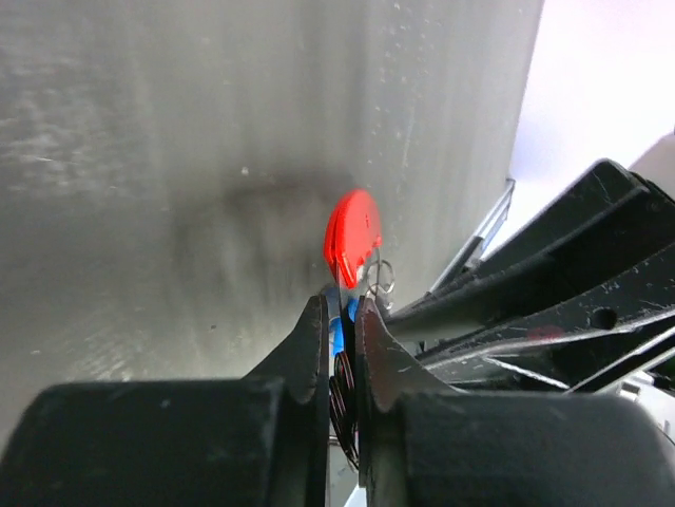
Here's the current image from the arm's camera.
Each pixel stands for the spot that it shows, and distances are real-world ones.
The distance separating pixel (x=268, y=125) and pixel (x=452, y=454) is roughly 14.2 centimetres.
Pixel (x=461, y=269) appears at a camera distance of 49.5 centimetres.
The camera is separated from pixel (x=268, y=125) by 15.3 centimetres.
